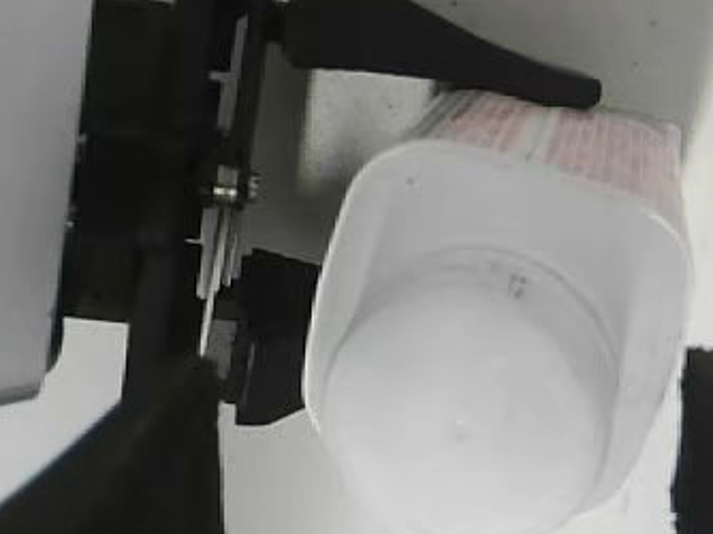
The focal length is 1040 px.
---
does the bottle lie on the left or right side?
Right.
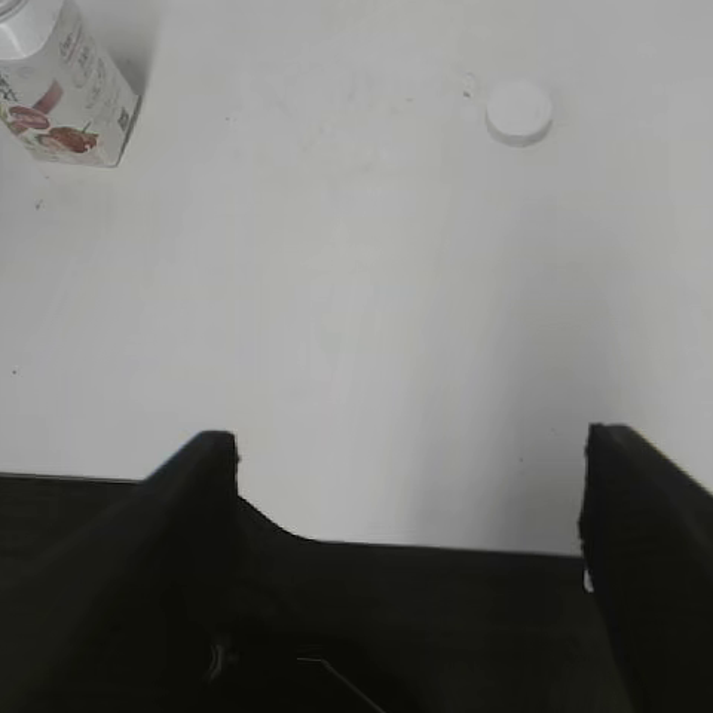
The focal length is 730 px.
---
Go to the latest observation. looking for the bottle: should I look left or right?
Left.
